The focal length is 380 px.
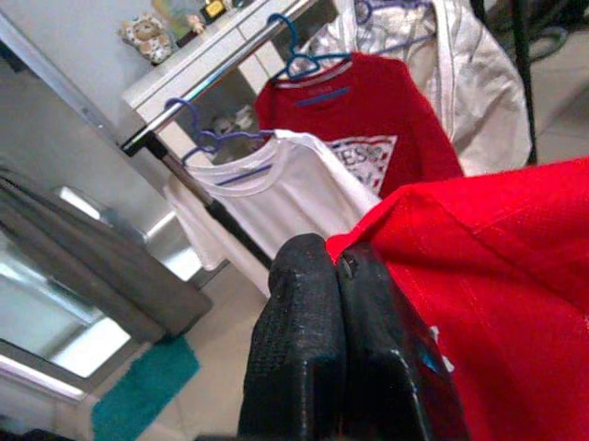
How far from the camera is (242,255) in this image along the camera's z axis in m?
0.747

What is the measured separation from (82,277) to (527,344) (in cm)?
140.6

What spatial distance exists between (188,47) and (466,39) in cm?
75.8

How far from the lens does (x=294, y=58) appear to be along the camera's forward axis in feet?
2.041

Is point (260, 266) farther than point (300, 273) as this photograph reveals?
Yes

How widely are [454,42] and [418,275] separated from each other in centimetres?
68.3

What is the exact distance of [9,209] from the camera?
1.088 m

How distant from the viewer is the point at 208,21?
1147 mm

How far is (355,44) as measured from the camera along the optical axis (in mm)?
656

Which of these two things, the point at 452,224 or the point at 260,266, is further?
the point at 260,266

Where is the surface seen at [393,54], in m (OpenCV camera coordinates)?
(0.189, -0.325, 0.712)

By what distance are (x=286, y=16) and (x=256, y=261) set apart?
0.440m

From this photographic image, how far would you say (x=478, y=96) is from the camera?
72.0 centimetres

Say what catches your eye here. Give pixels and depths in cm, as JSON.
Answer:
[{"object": "red cloth", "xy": [496, 304], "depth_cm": 9.0}]

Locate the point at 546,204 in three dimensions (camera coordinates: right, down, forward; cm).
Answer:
(5.5, -0.4, 8.0)

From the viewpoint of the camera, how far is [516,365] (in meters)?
0.093

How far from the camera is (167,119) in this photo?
1.882 feet
